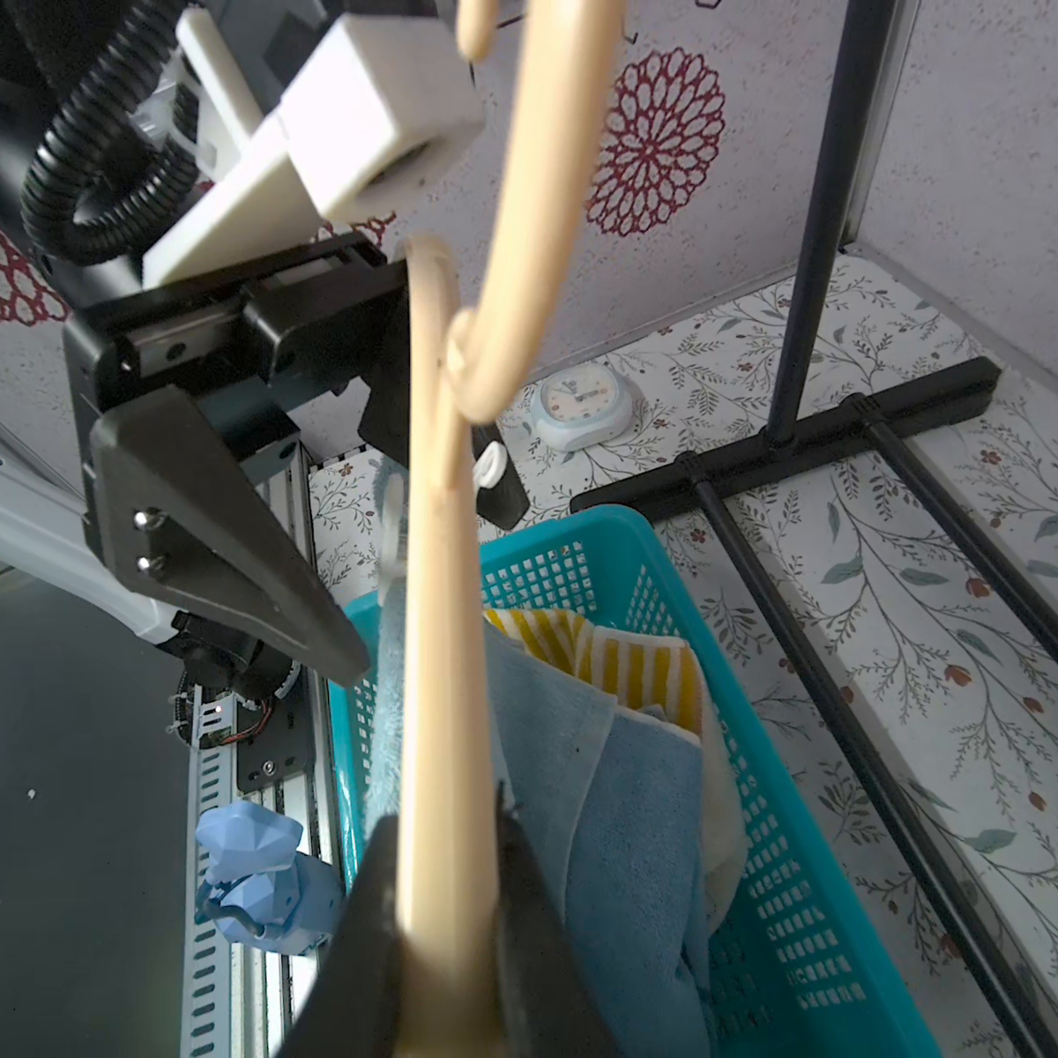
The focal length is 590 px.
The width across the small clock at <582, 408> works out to 114 millimeters.
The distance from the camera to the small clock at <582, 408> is 638 millimeters.
